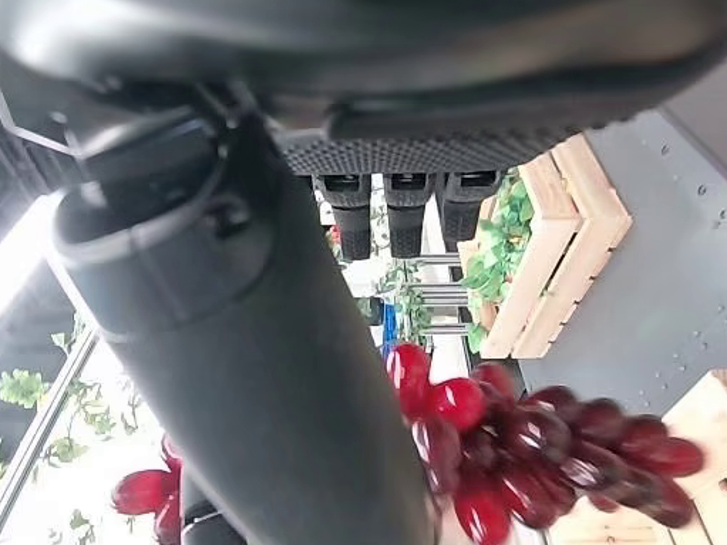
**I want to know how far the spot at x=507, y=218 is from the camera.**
75.7cm

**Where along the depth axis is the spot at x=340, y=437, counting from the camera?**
6.6cm

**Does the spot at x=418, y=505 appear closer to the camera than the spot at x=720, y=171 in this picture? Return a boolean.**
true

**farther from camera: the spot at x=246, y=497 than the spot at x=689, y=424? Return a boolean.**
false

